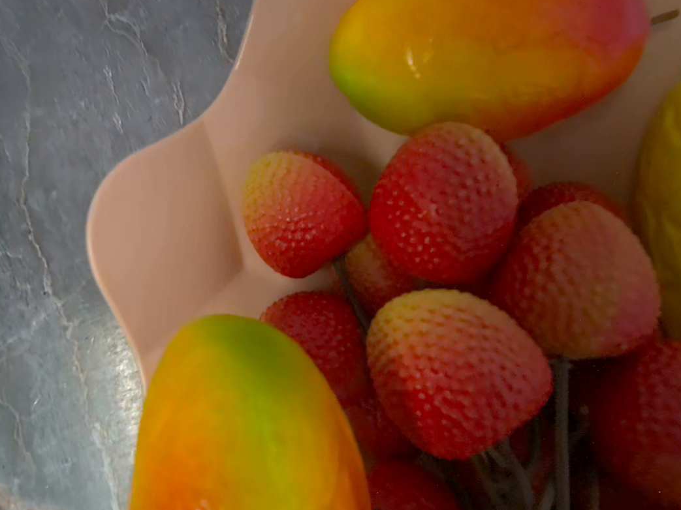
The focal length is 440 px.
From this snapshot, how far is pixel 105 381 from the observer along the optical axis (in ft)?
0.551

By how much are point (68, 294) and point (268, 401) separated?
5.84 inches

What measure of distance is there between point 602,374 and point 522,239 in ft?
0.119

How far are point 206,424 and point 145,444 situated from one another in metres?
0.013

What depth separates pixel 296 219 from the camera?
129mm

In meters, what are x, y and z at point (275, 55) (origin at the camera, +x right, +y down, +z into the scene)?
(-0.021, -0.058, 0.140)

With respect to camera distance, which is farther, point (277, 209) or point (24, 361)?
point (24, 361)

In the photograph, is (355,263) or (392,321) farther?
(355,263)

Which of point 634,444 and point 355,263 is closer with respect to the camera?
point 634,444

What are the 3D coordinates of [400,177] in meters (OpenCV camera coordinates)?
(0.015, -0.019, 0.126)

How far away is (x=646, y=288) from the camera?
11.4 centimetres

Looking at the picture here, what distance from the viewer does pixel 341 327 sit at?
0.132 m

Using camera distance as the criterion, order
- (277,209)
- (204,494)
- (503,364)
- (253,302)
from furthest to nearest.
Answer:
(253,302), (277,209), (503,364), (204,494)

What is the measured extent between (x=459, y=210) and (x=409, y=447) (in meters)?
0.065

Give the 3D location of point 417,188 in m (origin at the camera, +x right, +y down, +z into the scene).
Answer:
(0.019, -0.016, 0.123)

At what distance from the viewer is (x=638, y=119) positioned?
17.5 centimetres

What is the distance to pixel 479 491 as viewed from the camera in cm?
11.4

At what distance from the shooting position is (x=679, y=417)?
0.111 meters

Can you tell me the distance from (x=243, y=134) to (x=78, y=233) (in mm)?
94

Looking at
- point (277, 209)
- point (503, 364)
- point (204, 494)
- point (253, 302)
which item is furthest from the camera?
point (253, 302)

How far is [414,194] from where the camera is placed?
0.123m

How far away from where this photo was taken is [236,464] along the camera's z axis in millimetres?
61

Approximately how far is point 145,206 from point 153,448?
75 mm
